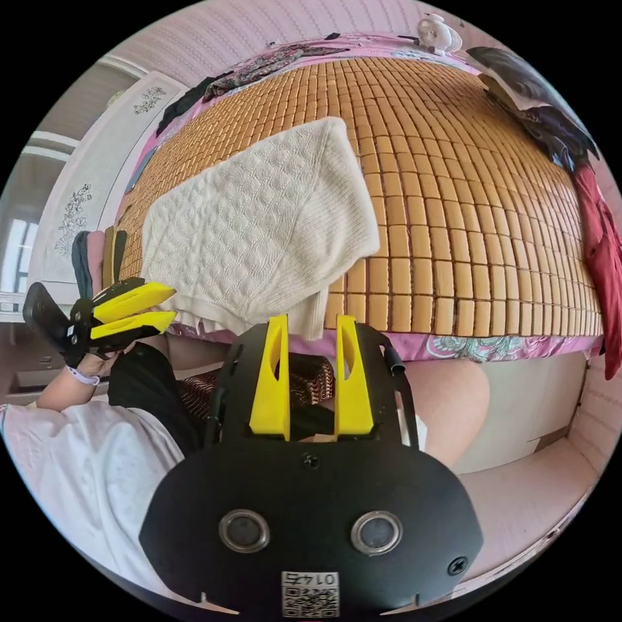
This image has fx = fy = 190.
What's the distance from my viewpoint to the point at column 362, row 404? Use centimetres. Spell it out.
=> six centimetres
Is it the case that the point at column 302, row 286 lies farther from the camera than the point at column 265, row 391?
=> yep
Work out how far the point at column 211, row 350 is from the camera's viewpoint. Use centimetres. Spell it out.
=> seventy-one centimetres
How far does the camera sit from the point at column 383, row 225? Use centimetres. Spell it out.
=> twenty centimetres
